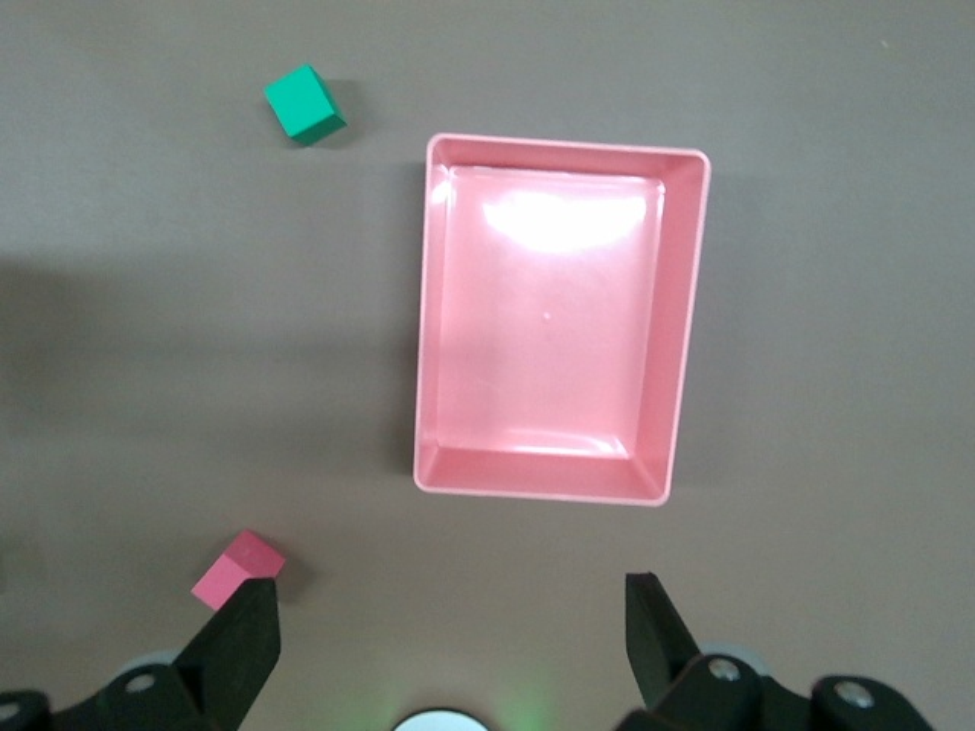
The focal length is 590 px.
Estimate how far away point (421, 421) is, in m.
0.552
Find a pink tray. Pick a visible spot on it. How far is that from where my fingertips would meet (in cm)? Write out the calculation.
Where the fingertips would meet: at (451, 582), depth ≈ 16.4 cm
Pink tray: at (687, 322), depth ≈ 52.4 cm
Forward = object depth - fingertip depth = 52.4 - 16.4 = 36.0 cm
Right of the fingertips ≈ 18.6 cm
Down from the fingertips ≈ -10.1 cm
Distance = sqrt(forward^2 + right^2 + down^2) = sqrt(36.0^2 + 18.6^2 + (-10.1)^2) = 41.8 cm
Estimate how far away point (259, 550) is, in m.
0.660
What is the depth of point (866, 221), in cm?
59.4
